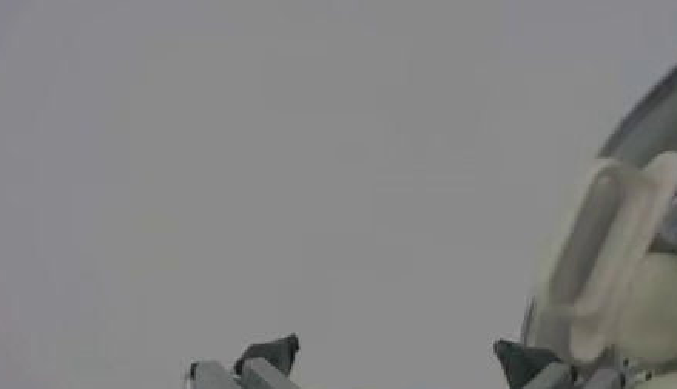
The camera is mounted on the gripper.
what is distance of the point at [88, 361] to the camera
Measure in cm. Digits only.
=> 61.4
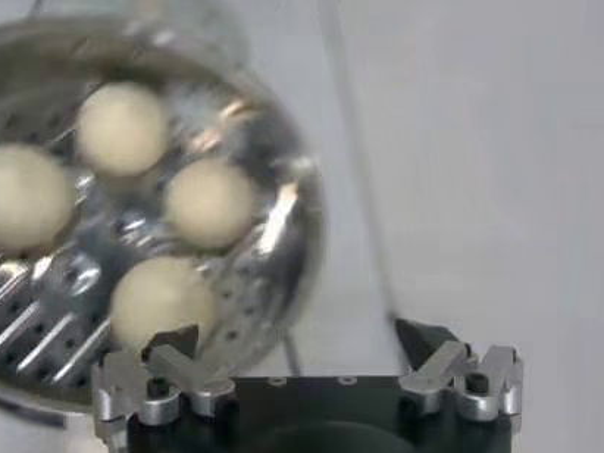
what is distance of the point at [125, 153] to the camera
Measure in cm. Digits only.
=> 37.3
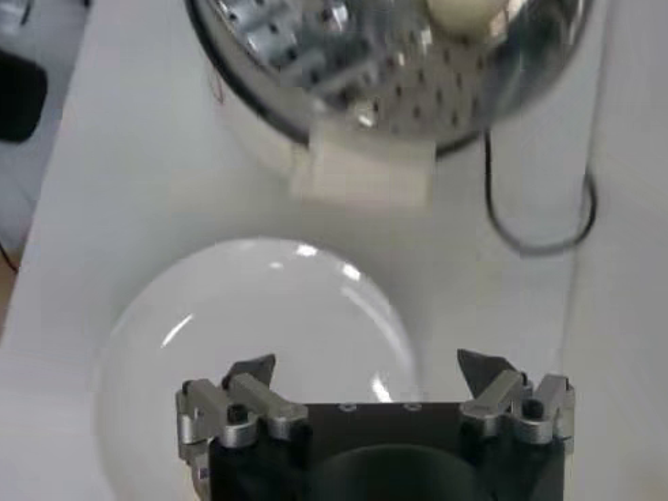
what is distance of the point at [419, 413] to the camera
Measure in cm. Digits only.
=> 15.9
